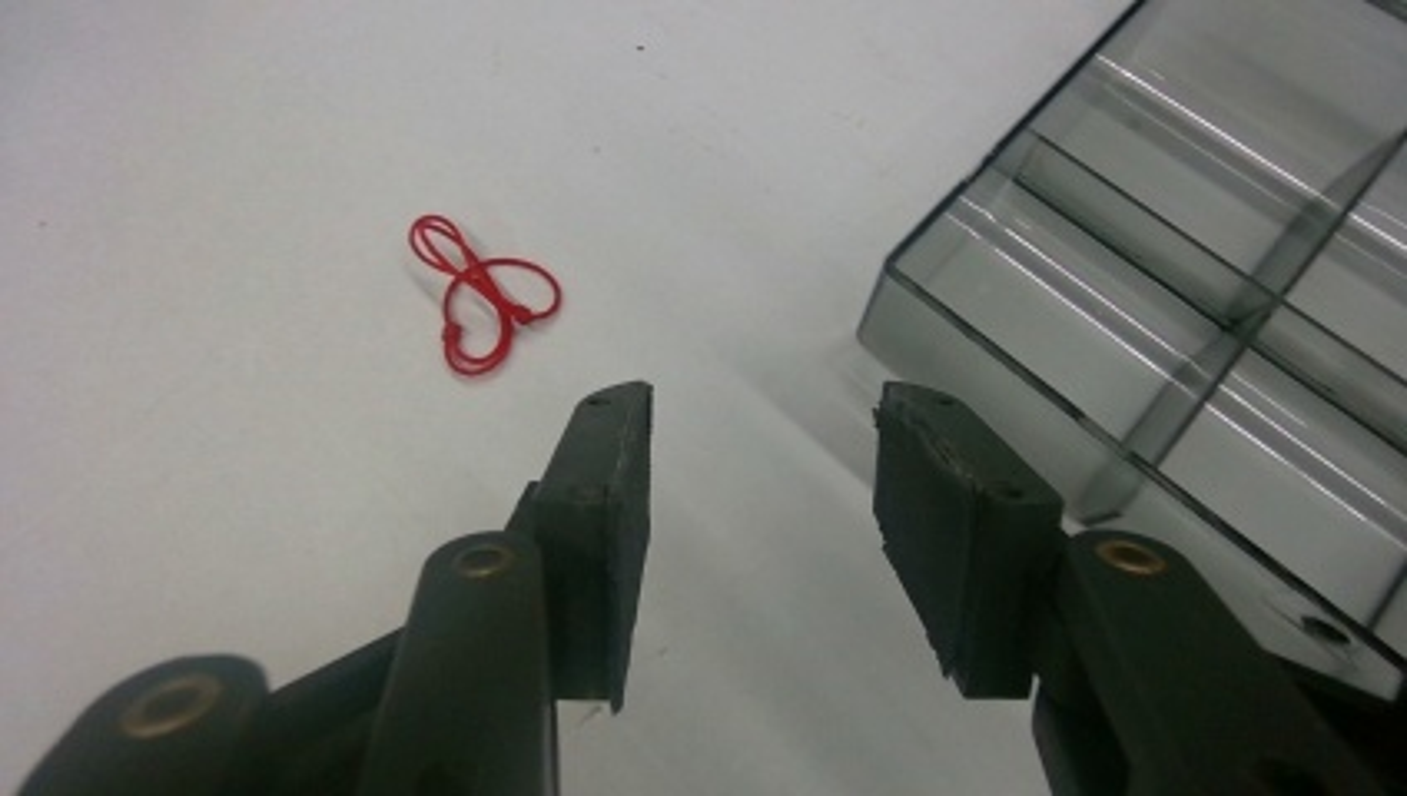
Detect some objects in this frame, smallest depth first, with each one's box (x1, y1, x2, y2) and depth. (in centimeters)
clear plastic organizer box: [859, 0, 1407, 696]; 17.4 cm
red string loop: [408, 216, 561, 375]; 18.3 cm

